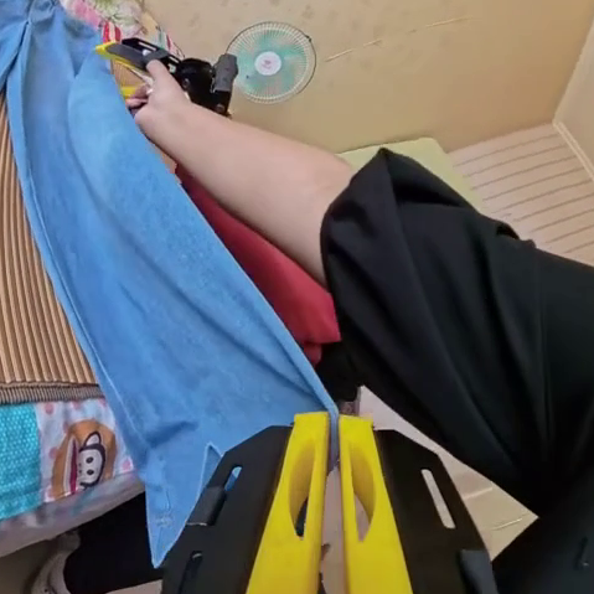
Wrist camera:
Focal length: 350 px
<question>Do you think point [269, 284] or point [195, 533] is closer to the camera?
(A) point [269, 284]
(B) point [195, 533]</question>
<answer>B</answer>
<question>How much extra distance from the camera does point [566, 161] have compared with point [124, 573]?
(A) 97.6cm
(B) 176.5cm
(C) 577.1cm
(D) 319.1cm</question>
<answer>B</answer>
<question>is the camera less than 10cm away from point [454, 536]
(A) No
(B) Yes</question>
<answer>B</answer>
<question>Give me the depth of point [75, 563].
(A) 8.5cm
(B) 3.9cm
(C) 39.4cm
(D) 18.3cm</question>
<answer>C</answer>
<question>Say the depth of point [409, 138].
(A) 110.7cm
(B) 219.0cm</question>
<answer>B</answer>
